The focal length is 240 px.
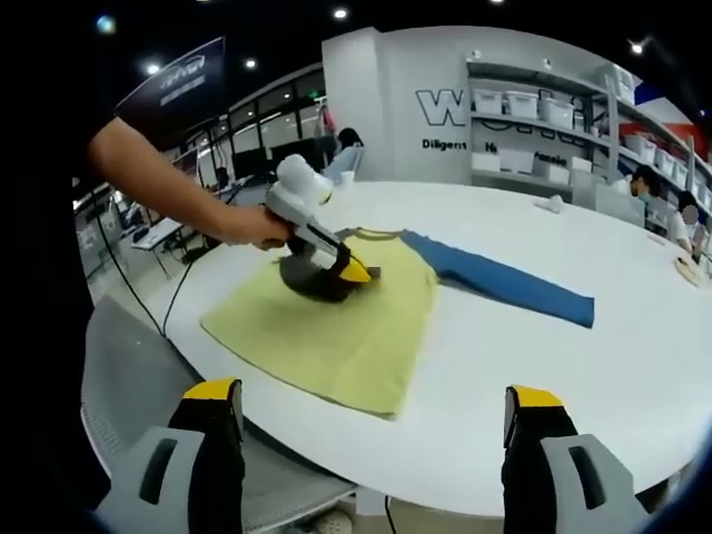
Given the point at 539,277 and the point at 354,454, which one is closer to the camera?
the point at 354,454

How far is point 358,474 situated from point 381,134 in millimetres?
2784

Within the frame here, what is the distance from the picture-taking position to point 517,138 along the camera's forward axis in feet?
6.025

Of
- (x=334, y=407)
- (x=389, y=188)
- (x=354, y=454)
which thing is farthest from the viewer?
(x=389, y=188)

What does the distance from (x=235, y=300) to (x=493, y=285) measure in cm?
46.0

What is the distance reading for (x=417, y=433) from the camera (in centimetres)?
18.5

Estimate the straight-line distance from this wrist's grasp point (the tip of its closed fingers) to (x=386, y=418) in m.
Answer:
0.112

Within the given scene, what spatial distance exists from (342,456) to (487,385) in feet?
0.550

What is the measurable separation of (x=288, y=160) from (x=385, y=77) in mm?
2819

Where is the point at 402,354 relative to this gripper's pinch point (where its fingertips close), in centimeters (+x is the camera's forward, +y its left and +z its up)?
(14.1, -2.8, -3.5)

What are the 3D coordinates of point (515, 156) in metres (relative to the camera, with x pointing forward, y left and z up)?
(1.727, -1.417, 1.181)

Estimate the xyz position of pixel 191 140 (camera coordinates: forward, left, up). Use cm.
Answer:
(415.7, 477.2, 371.4)

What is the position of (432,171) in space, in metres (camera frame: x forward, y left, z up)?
(2.508, -0.745, 1.257)

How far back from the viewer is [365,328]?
1.019ft

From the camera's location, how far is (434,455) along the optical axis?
0.163 meters

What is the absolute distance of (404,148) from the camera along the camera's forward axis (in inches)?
97.66

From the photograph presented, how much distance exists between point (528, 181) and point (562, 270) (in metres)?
1.844

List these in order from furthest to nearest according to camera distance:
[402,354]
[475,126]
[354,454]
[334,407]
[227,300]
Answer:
[475,126] → [227,300] → [402,354] → [334,407] → [354,454]

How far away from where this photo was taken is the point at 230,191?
7.240 ft

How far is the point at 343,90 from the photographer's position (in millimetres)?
2098

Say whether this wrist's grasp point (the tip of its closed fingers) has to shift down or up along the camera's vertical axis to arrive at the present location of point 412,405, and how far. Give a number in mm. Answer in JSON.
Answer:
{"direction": "down", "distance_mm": 74}

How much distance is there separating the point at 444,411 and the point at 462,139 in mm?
2757

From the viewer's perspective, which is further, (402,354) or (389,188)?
(389,188)

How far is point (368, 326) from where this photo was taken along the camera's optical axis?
315mm

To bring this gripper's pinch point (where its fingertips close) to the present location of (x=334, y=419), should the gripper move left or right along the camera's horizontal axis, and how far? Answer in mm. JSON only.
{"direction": "left", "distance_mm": 46}

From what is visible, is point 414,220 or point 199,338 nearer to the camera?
point 199,338

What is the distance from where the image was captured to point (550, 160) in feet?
5.830
